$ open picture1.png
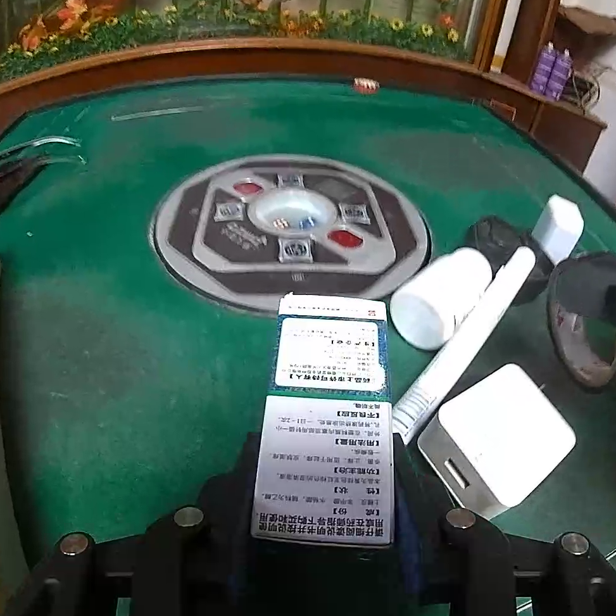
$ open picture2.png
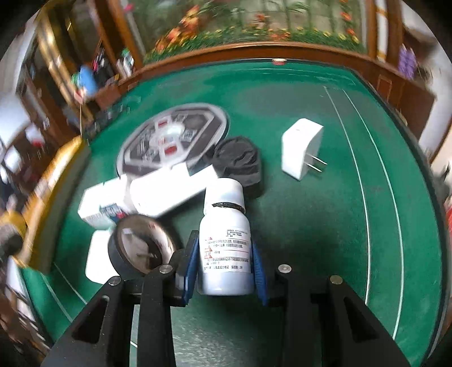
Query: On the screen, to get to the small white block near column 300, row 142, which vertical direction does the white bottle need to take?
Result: Up
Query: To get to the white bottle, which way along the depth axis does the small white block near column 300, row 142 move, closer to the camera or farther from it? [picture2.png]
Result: Closer
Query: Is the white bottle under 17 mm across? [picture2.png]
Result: Nope
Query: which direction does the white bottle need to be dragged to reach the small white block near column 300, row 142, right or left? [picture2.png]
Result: Right
